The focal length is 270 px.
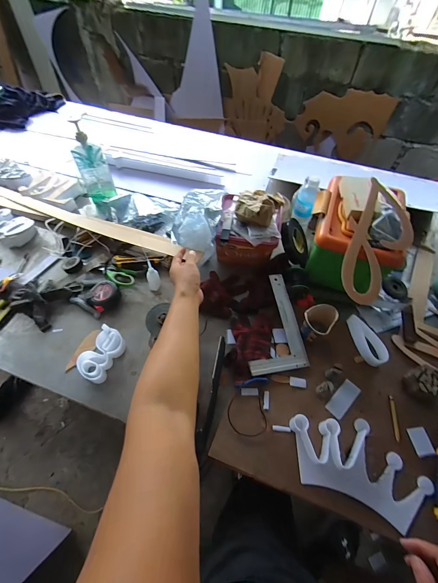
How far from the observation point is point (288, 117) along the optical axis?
1.61 m

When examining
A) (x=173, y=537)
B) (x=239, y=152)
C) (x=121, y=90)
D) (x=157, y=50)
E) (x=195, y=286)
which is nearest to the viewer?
(x=173, y=537)

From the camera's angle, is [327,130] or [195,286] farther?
[327,130]

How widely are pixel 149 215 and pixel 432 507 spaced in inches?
40.81

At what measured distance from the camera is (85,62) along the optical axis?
1817mm

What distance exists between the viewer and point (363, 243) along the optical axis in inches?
25.21

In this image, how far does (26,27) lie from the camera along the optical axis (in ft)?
5.67

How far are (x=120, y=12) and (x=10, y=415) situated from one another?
219.5cm

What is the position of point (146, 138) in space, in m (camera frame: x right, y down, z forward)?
(-0.325, -0.692, 1.220)

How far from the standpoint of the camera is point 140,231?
2.783 feet

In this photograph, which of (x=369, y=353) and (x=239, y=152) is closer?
(x=369, y=353)

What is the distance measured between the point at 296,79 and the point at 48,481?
7.483 feet

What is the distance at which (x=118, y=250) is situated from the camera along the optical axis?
2.762 ft

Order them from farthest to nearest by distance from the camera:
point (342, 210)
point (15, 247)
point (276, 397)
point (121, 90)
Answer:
point (121, 90) → point (15, 247) → point (342, 210) → point (276, 397)

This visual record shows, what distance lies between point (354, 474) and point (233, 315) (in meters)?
0.43

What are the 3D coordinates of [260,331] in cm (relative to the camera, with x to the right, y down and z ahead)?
(10.9, 10.4, 70.2)

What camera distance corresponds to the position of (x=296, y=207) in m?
0.81

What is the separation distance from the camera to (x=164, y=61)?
1636 mm

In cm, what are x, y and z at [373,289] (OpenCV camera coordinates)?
(34.6, -0.4, 60.4)

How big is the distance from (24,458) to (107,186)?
120.7 centimetres

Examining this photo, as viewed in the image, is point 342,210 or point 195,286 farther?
point 342,210

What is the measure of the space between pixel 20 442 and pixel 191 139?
5.171 ft

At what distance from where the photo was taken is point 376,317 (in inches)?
29.16
